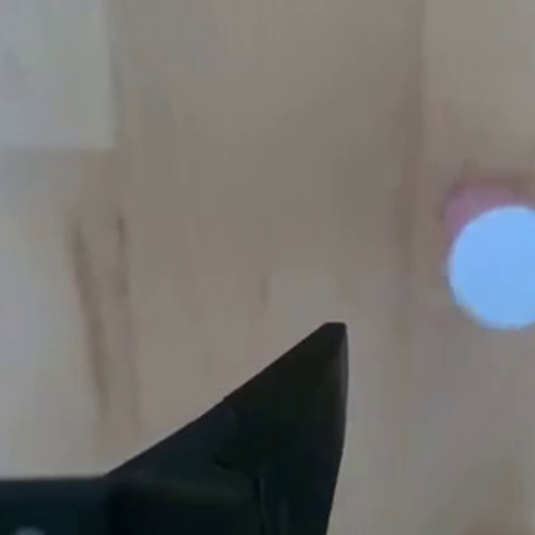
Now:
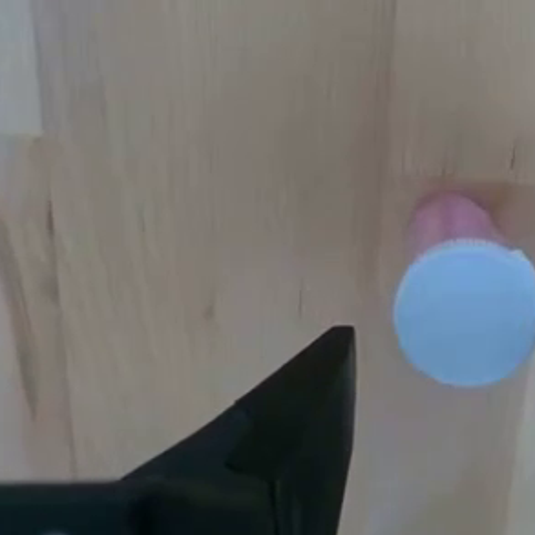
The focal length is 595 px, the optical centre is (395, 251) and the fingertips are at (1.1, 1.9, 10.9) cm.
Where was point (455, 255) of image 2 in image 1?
[500, 217]
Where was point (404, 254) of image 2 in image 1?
[445, 233]
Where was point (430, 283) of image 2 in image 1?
[481, 242]
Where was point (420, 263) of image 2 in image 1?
[468, 231]
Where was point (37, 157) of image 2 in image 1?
[107, 168]
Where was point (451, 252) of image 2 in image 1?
[496, 215]
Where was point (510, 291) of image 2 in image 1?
out of view
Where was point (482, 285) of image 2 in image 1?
[525, 241]
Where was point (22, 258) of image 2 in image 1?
[96, 263]
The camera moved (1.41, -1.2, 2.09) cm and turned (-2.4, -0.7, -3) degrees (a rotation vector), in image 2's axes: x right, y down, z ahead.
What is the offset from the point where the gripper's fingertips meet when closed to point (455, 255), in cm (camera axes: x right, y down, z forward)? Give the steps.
Same point in image 1: (500, 217)
Lens distortion: small
Corrected for the turn = (500, 217) rotated by (2.4, 0.7, 3) degrees = (510, 198)
Parallax in y = 198 − 255 = -57 px
Pixels from centre = 198 − 251 = -53 px
Depth = (focal length × move down − pixels from centre × move ahead) ÷ parallax = (595 × (-1.2) − (-53) × 2.09) ÷ (-57) = (-714 − (-110.77)) ÷ (-57) = -603.23 ÷ (-57) = 10.6 cm
Right of the camera = (x − centre x) × depth ÷ focal length = (455 − 395) × 10.6 ÷ 595 = 1.1 cm
Down from the camera = (y − centre y) × depth ÷ focal length = (255 − 251) × 10.6 ÷ 595 = 0.1 cm
From the fingertips = (right, down, depth) − fingertips = (1.1, 0.1, 10.6) − (1.1, 1.9, 10.9) = (0.0, -1.8, -0.3) cm
Would closing now pinch that exact spot? maybe
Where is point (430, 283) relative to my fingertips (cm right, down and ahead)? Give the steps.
Same point in image 1: (481, 242)
Lens distortion: small
Corrected for the turn = (481, 242) rotated by (2.4, 0.7, 3) degrees = (490, 222)
Parallax in y = 222 − 283 = -61 px
Pixels from centre = 222 − 251 = -29 px
Depth = (focal length × move down − pixels from centre × move ahead) ÷ parallax = (595 × (-1.2) − (-29) × 2.09) ÷ (-61) = (-714 − (-60.61)) ÷ (-61) = -653.39 ÷ (-61) = 10.7 cm
Right of the camera = (x − centre x) × depth ÷ focal length = (430 − 395) × 10.7 ÷ 595 = 0.6 cm
Down from the camera = (y − centre y) × depth ÷ focal length = (283 − 251) × 10.7 ÷ 595 = 0.6 cm
From the fingertips = (right, down, depth) − fingertips = (0.6, 0.6, 10.7) − (1.1, 1.9, 10.9) = (-0.5, -1.3, -0.2) cm
Would closing now pinch that exact spot? maybe
